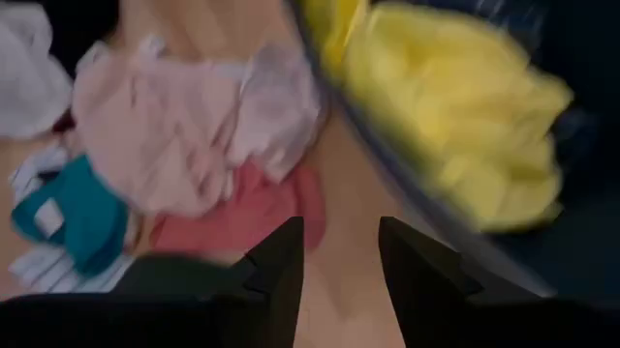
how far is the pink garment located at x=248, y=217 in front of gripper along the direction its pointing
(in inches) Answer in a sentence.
The approach depth from the fingertips to the pink garment located at x=248, y=217 is about 9.1 in.
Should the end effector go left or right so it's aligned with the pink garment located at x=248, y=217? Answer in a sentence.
The pink garment located at x=248, y=217 is positioned to the gripper's left.
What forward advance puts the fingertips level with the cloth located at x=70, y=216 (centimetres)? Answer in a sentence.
Depth-wise, along the approach, the cloth located at x=70, y=216 lies in front of the fingers by 23.4 cm.
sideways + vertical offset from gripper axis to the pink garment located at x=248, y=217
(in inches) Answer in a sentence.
It's 3.4 in to the left and 4.6 in down in the gripper's frame.
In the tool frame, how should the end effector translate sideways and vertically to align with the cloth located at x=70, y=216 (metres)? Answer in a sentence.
It's 0.301 m to the left and 0.120 m down in the gripper's frame.
